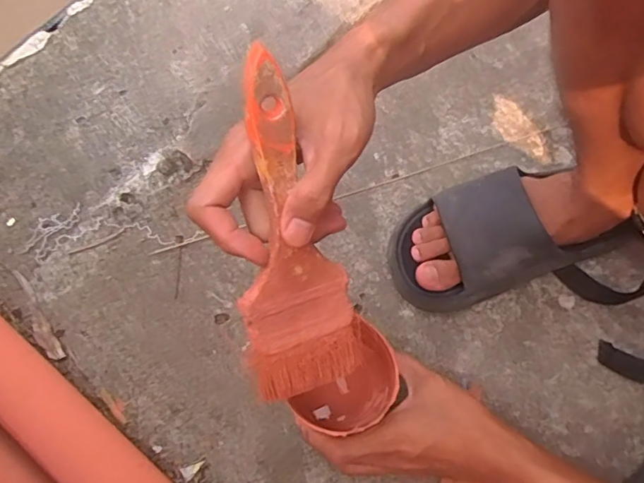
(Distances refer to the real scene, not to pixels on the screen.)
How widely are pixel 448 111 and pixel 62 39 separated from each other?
47.4 centimetres

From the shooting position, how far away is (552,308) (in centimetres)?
53.9

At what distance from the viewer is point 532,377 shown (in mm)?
516

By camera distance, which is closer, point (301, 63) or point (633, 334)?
point (633, 334)

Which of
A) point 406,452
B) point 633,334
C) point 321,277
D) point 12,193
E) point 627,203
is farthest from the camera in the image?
point 12,193

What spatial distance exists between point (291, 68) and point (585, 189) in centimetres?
34.4

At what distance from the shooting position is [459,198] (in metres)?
0.51

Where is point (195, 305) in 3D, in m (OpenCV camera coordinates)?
(-0.128, 0.065, 0.544)

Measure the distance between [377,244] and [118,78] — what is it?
36.6 centimetres

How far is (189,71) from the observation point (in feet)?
2.10

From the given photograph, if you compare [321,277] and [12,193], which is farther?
[12,193]

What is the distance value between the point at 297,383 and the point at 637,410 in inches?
14.60

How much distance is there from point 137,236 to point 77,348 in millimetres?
126

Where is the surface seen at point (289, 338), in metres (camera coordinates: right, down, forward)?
(-0.019, 0.056, 0.309)

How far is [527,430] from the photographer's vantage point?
19.73 inches

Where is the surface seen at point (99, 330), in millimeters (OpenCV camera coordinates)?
(-222, 89, 536)

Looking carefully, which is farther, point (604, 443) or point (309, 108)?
point (604, 443)

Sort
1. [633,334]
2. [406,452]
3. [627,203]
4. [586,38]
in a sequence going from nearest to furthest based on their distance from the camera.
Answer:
[586,38]
[406,452]
[627,203]
[633,334]

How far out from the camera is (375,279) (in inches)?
21.78

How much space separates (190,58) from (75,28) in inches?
5.84

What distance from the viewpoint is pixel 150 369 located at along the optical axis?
524 mm

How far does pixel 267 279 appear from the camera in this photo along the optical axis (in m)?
0.29

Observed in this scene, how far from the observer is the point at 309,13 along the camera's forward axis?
63.9 cm
